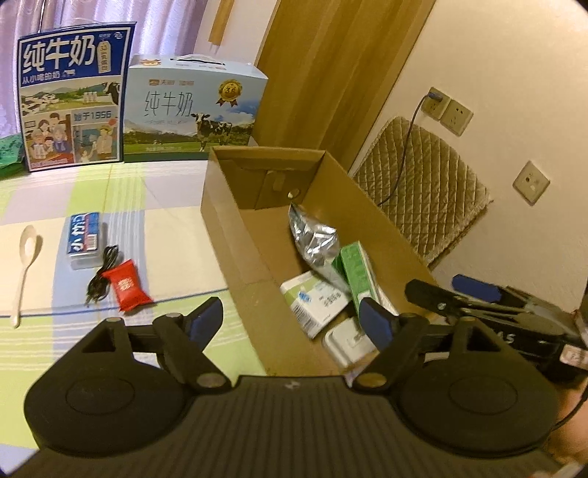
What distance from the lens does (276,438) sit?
0.139 feet

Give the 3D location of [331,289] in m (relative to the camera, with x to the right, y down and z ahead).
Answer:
(0.054, 0.076, 0.375)

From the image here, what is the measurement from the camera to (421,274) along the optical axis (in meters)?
0.339

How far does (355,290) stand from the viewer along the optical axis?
34.6cm

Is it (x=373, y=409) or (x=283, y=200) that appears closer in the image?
(x=373, y=409)

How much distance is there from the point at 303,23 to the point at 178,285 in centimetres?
64.1

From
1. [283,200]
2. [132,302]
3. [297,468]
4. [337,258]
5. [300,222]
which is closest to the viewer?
[297,468]

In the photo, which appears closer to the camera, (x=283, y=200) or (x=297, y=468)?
(x=297, y=468)

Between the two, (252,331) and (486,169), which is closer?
(252,331)

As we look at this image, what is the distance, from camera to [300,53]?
59.1 centimetres

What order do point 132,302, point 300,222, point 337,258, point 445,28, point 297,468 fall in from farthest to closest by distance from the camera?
point 445,28
point 300,222
point 337,258
point 132,302
point 297,468

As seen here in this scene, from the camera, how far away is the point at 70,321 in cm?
24.5

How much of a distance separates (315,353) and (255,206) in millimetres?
338

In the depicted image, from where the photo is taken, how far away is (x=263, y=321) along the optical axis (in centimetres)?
27.6

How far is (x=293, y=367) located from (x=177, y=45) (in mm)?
1412

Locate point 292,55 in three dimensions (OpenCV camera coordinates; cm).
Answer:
(0.1, -45.5, 58.9)

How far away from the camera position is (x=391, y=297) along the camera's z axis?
38.9cm

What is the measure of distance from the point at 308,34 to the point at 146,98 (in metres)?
0.429

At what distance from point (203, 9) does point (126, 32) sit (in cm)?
98.4

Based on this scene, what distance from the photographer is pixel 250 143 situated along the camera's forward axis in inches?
26.84

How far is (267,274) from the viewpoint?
24.9cm

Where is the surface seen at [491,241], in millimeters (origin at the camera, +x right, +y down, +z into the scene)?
(563, 18, 626)

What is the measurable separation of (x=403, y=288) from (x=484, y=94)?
63.8 cm
